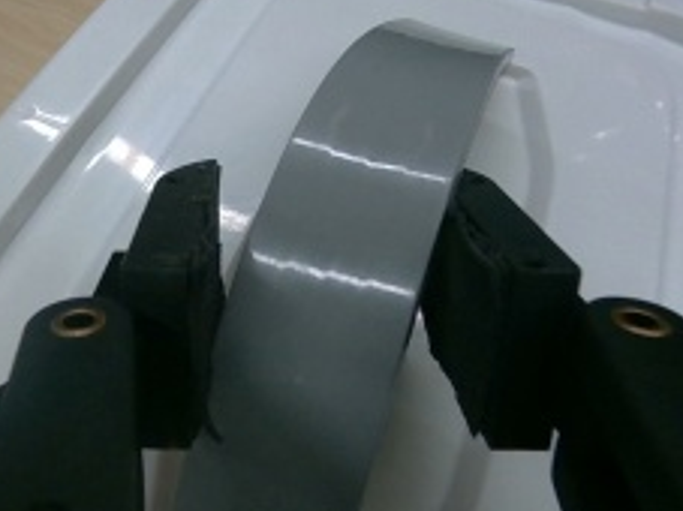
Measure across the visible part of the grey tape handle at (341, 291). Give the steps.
True size ~ 2.5 cm
Edge pixels: (240, 258), (412, 314)
Apparent size = sqrt((412 - 240)**2 + (314 - 258)**2) = 181 px
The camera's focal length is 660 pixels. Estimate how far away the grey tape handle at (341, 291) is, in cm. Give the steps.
Distance from the camera = focal length * true size / apparent size = 660 * 2.5 / 181 = 9.1 cm
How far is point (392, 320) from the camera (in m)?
0.09
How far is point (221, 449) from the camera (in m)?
0.09
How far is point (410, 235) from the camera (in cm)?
9.2
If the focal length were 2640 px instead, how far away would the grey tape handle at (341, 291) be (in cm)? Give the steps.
Distance from the camera = focal length * true size / apparent size = 2640 * 2.5 / 181 = 36.5 cm
